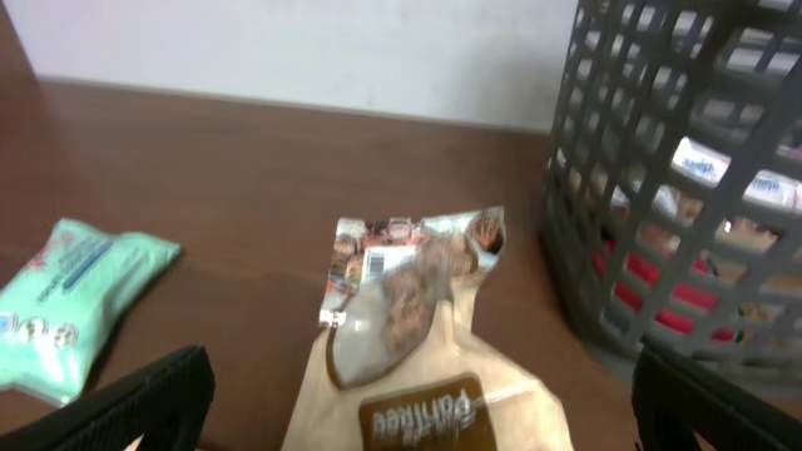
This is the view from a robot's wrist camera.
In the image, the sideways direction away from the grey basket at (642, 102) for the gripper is left.
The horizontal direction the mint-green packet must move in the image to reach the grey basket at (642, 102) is right.
